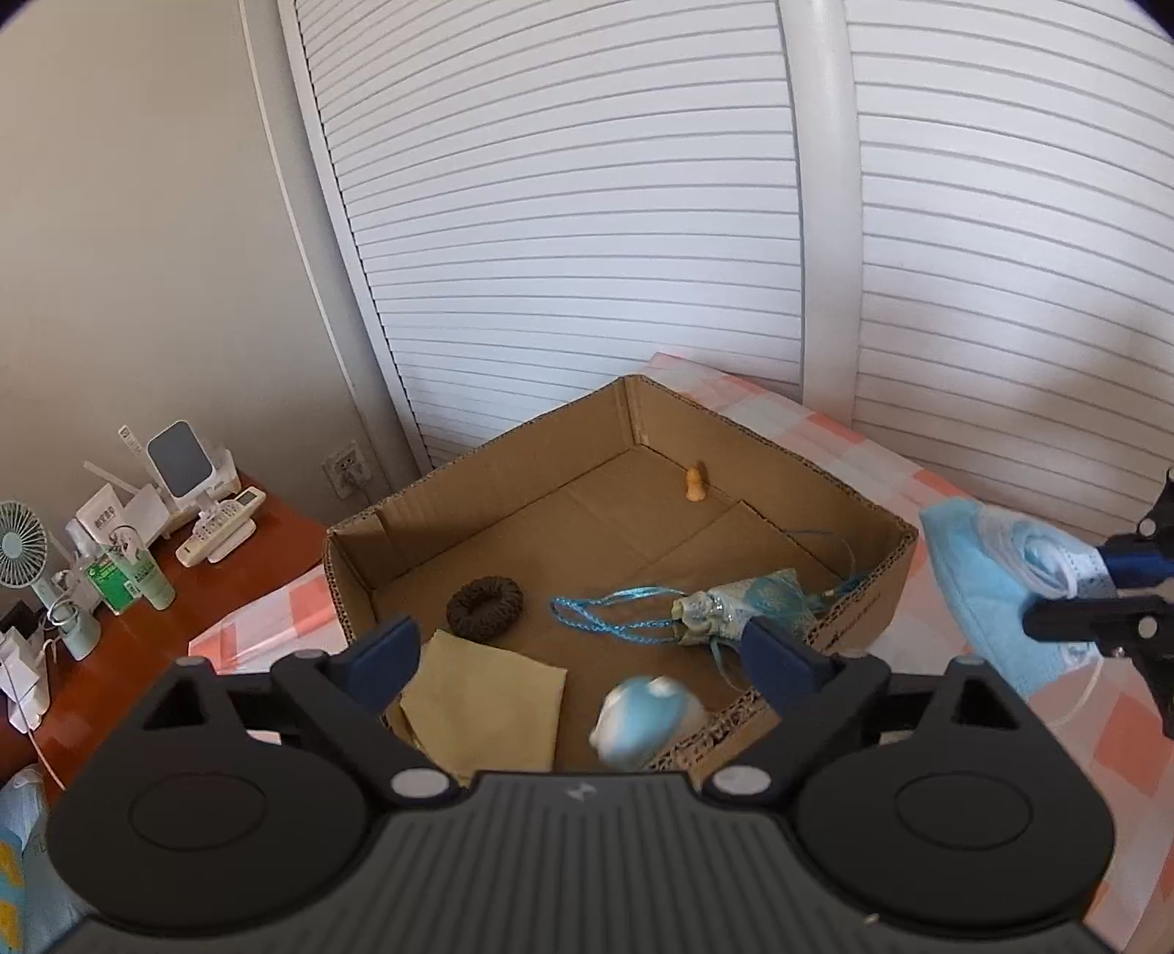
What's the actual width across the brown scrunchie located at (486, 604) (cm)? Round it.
Just about 5 cm.

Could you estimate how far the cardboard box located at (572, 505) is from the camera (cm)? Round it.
Depth: 39 cm.

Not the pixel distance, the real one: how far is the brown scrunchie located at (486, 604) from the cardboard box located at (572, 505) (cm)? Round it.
roughly 10 cm

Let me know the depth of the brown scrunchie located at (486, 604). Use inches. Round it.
The brown scrunchie located at (486, 604) sits about 12 in away.

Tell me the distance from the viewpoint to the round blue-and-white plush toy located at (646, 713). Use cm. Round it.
The camera is 20 cm from the round blue-and-white plush toy located at (646, 713).

